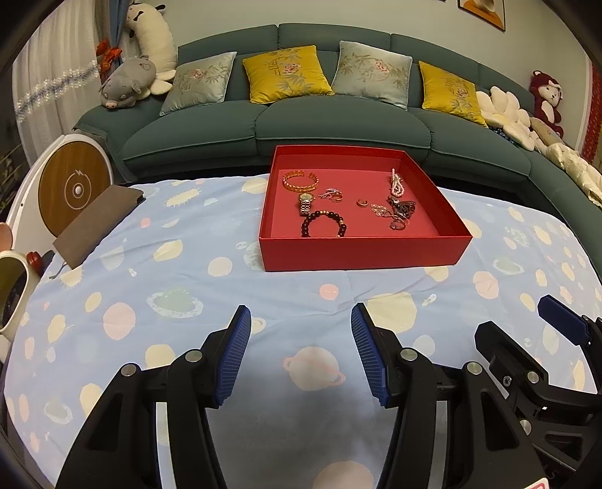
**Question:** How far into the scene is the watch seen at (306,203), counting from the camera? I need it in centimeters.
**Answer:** Close to 31.2 cm.

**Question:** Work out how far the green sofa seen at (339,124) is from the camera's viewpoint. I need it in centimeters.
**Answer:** Roughly 77.6 cm.

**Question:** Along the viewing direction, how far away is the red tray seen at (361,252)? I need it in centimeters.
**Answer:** Its depth is about 23.2 cm.

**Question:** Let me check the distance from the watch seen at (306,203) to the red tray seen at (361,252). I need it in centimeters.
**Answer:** roughly 11.8 cm

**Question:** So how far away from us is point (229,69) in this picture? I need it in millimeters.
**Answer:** Roughly 969 mm from the viewpoint.

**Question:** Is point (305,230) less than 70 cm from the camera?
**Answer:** Yes.

